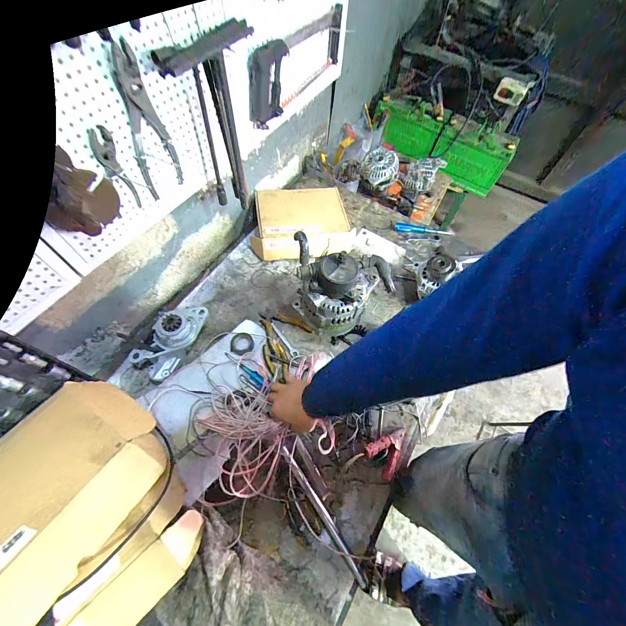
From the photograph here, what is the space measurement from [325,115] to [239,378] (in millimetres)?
984

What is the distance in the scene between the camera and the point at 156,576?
0.470m

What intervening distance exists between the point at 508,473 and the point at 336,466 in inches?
13.40

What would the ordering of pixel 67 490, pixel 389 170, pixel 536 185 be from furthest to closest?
pixel 536 185 > pixel 389 170 > pixel 67 490

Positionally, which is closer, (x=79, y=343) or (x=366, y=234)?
(x=79, y=343)

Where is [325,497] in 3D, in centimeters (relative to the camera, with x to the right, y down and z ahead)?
(2.6, 37.7, 61.3)

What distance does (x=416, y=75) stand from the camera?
1.267 meters

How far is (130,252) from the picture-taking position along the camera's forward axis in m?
0.656

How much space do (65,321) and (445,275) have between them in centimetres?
84.7

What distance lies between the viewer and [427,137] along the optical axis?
1.330 metres

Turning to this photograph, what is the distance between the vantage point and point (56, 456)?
45.1 centimetres

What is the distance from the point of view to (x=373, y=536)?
597 millimetres

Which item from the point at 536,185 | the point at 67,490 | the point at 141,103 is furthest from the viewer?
the point at 536,185

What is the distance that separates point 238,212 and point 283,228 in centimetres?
16.9

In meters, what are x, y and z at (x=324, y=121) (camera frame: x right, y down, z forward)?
(0.041, -0.710, 1.113)

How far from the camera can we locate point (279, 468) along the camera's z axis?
61.3 centimetres

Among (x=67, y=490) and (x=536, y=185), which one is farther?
(x=536, y=185)

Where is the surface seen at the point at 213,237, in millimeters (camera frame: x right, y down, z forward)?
(-297, -226, 897)

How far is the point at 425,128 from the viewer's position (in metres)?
1.265

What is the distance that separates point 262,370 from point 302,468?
23.3 cm

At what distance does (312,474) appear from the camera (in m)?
0.629

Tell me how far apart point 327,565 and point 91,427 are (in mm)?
493

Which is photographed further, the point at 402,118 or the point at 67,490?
the point at 402,118
